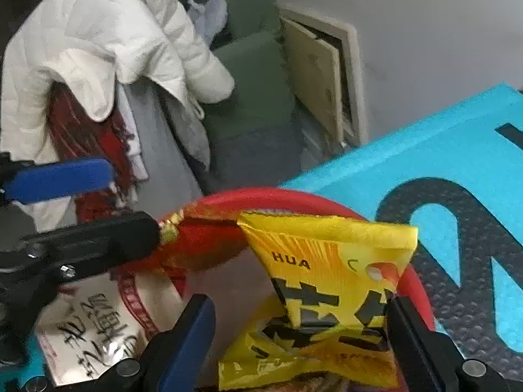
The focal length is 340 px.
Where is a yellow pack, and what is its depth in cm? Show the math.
Location: (334, 269)
Edge pixels: (309, 371), (328, 217)
Span in the image = sqrt((328 - 309)^2 + (371 - 217)^2) = 155 px
Physical span ≈ 5.5 cm
Distance from the camera = focal length * physical span / span in the image = 340 * 5.5 / 155 = 12.1 cm
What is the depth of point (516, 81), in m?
0.364
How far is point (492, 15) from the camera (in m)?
0.336
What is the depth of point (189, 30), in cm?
57.2
